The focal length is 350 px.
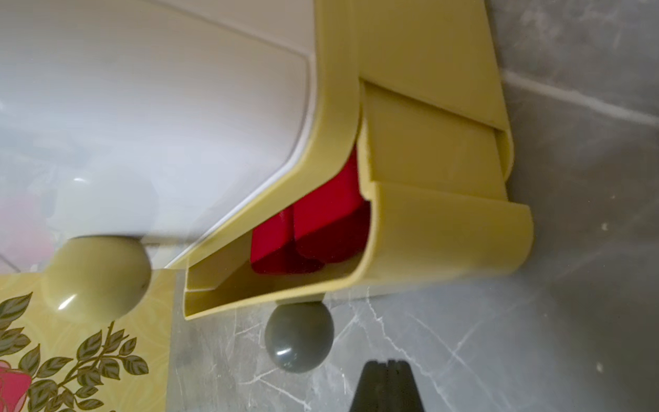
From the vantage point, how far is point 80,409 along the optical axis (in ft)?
2.093

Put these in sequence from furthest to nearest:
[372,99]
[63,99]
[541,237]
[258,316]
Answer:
[258,316], [541,237], [372,99], [63,99]

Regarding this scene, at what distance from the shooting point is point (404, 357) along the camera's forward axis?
6.02 inches

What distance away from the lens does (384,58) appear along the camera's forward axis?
8.3 cm

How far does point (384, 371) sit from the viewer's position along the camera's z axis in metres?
0.091

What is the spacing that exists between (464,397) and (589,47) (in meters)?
0.116

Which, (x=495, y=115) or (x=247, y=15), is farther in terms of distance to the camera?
(x=495, y=115)

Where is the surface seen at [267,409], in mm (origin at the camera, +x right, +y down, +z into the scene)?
(-42, 133, 270)

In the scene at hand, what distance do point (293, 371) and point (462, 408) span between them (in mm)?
68

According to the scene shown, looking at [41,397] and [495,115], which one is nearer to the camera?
[495,115]

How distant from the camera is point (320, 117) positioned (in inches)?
2.83

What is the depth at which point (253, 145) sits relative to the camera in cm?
7.3

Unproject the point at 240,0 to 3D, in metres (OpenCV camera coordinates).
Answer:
(-0.016, -0.036, 0.066)

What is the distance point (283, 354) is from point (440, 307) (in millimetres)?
65

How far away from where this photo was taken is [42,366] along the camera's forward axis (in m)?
0.629

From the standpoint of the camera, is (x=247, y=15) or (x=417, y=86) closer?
(x=247, y=15)

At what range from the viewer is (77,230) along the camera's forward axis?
0.387 ft

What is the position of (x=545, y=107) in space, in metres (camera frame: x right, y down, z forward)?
(0.070, -0.029, 0.104)

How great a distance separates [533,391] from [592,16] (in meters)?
0.107

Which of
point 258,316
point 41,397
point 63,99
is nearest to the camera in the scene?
point 63,99

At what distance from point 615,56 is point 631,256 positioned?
0.052 metres

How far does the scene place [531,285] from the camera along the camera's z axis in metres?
0.106

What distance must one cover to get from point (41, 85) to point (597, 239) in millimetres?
124
